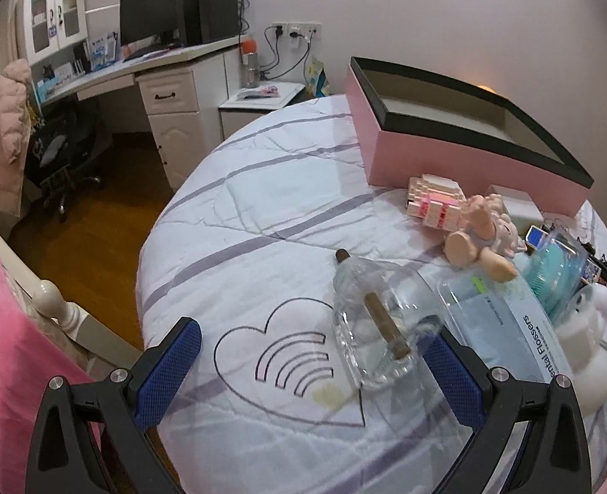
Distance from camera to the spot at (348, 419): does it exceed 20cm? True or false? False
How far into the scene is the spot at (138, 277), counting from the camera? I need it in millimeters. 150mm
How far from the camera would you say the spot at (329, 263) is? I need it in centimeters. 14.1cm
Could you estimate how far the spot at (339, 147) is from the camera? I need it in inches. 8.8in
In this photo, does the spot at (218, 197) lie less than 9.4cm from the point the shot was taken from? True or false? False
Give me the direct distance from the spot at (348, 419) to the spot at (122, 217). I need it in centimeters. 148.0cm
